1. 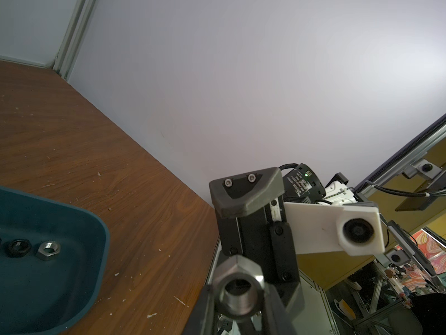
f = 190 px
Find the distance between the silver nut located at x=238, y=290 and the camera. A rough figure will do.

0.09 metres

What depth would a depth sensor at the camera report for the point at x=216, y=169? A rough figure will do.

0.67 metres

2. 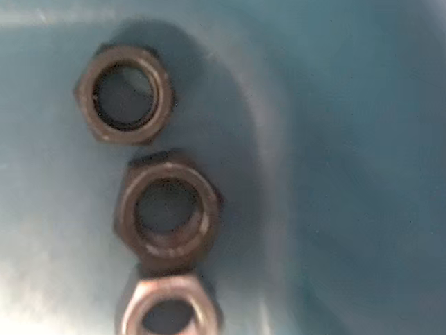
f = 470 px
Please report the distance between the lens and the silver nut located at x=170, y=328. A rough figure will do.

0.13 metres

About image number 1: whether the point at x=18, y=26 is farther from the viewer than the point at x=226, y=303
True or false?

true

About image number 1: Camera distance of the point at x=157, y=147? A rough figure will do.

0.69 metres

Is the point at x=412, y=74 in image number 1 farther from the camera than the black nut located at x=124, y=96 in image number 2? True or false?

true

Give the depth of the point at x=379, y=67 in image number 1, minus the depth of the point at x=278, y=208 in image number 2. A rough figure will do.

0.37 metres

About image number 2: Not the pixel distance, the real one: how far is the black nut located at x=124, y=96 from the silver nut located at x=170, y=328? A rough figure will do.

0.06 metres

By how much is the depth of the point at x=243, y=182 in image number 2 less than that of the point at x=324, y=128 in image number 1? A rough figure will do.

0.44 metres

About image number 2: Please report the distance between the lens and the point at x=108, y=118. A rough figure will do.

0.11 metres

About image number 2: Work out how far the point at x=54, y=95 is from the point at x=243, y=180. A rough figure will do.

0.05 metres

